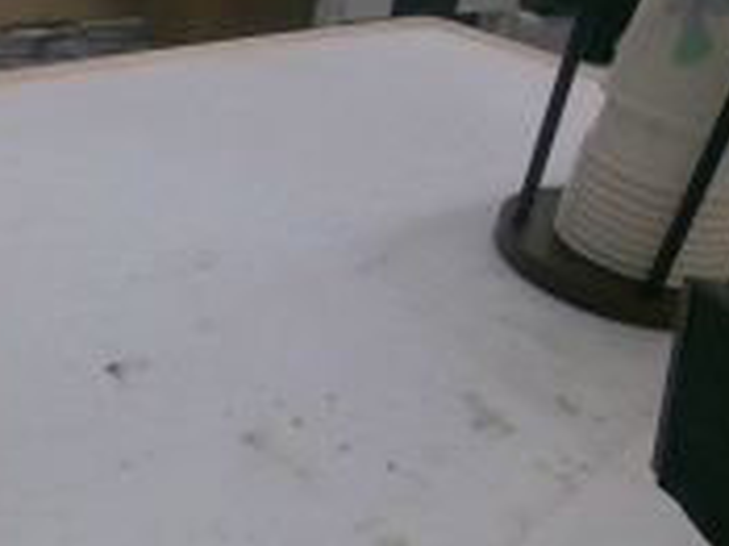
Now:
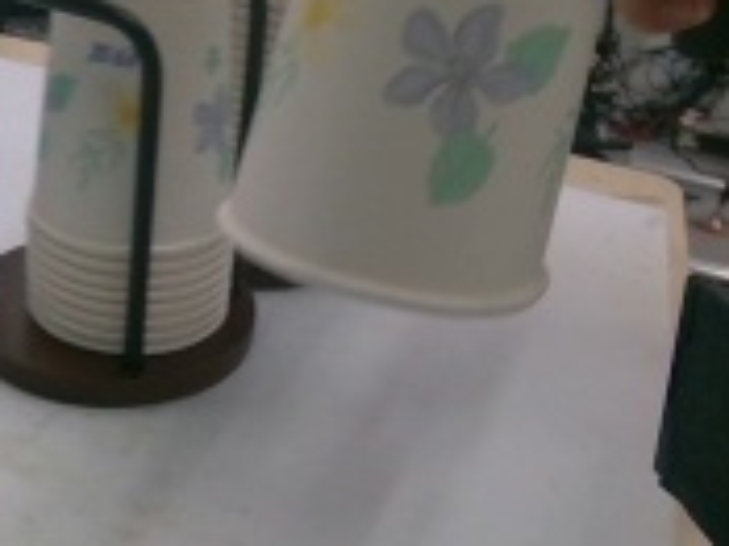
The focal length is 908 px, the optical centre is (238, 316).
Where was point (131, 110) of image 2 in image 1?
[728, 63]
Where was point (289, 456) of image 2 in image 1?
out of view
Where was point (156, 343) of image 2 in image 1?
[676, 279]
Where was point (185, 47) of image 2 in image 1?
out of view
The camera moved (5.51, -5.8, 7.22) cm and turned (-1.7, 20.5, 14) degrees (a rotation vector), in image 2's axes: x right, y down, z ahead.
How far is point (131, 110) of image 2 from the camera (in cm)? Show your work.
Same point in image 1: (728, 63)
Lens distortion: small
With the camera's turn undone = (728, 63) rotated by (1.7, -20.5, -14) degrees = (300, -3)
Shift in x = 300 − 131 = 169 px
Pixels from centre = 300 − 238 = 62 px
Depth = (focal length × move right − pixels from centre × move ahead) ÷ shift = (908 × 5.51 − 62 × 7.22) ÷ 169 = (5003.08 − 447.64) ÷ 169 = 4555.44 ÷ 169 = 27.0 cm
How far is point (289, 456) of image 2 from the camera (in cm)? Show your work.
Same point in image 1: out of view, so can't triangulate
Depth ≈ 28.8 cm
